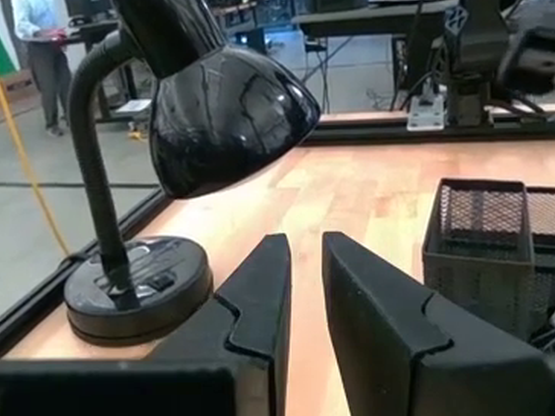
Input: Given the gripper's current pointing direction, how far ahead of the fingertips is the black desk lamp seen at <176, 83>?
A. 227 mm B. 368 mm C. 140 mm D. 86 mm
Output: A. 227 mm
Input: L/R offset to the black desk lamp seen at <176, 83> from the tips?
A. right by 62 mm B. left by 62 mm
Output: B. left by 62 mm
